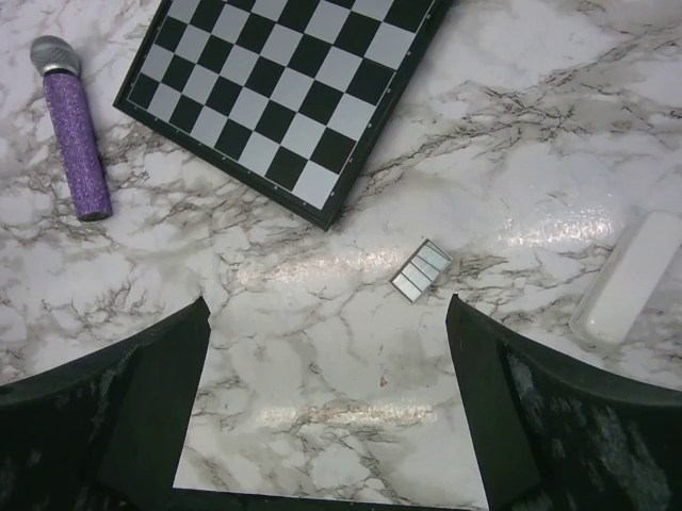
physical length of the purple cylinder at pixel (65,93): 19 centimetres
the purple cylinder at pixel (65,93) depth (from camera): 50 centimetres
